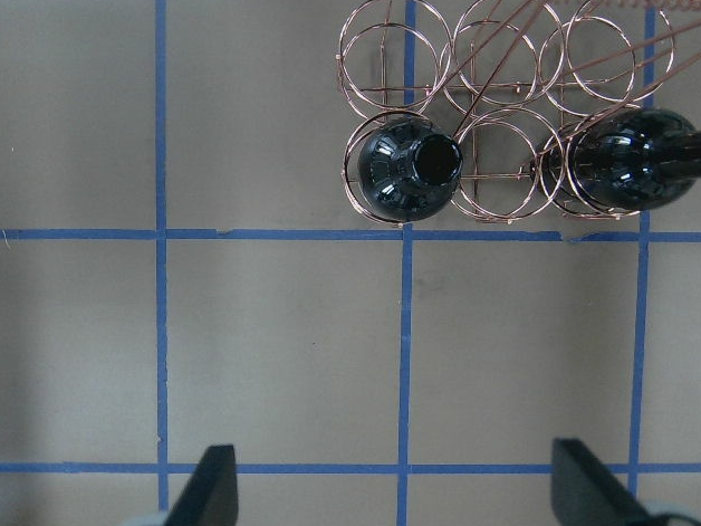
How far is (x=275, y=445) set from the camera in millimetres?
527

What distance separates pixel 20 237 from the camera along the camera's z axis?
1.678 feet

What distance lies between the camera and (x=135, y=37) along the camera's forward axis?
49.7 centimetres

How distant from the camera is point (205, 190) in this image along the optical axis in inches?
20.00

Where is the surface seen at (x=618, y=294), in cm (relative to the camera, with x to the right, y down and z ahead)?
(27.0, 3.1, 51.5)

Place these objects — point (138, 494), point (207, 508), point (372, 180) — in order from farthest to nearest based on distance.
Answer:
point (138, 494) > point (372, 180) > point (207, 508)

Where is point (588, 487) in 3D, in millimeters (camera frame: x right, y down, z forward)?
(57, 53, 122)

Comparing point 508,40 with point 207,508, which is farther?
point 508,40

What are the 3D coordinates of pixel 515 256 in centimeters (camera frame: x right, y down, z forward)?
(16.4, -0.7, 51.2)

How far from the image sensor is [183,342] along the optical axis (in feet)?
1.70

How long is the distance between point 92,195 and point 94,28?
0.16m

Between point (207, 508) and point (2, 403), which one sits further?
point (2, 403)

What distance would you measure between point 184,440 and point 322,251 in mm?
238

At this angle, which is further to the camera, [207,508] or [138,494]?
[138,494]

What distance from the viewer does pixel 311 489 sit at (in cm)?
53.0

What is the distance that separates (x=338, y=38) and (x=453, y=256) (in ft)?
0.79

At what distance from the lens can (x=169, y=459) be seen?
0.53 m

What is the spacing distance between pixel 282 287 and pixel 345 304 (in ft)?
0.21

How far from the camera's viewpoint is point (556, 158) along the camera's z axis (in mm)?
431

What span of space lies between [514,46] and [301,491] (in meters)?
0.49

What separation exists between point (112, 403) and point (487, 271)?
40.0 centimetres

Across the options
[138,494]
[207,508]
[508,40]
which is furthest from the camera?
[138,494]

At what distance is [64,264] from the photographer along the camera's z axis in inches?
20.22
